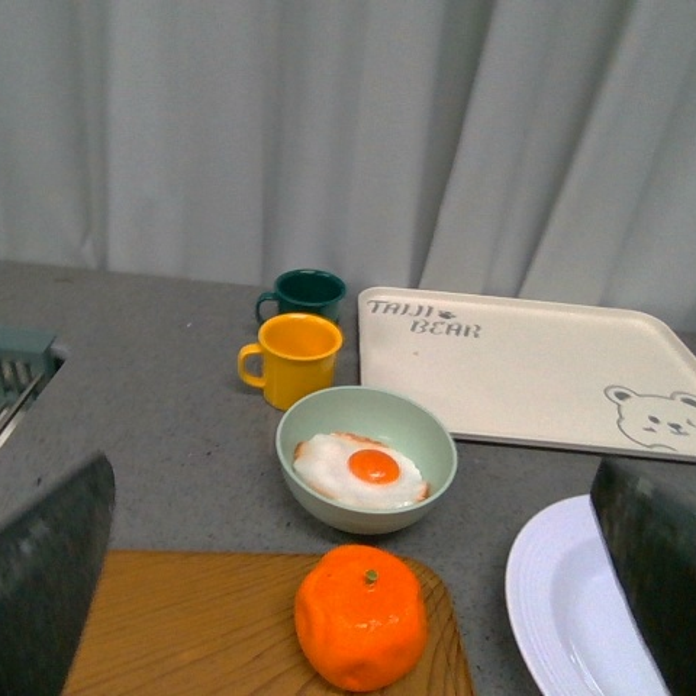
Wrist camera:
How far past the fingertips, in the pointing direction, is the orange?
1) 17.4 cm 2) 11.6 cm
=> 2
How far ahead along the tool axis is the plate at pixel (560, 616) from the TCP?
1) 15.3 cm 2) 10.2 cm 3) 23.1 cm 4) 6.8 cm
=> 1
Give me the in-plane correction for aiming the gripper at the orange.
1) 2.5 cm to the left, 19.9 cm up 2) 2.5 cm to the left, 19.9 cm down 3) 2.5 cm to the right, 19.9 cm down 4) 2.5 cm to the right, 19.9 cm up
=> 3
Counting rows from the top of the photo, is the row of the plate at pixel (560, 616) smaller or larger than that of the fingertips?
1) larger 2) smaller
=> 1
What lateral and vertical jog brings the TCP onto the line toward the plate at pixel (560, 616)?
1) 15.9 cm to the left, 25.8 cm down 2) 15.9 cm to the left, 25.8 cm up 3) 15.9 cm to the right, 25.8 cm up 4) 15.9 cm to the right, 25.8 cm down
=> 4
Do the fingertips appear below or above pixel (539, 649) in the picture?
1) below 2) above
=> 2
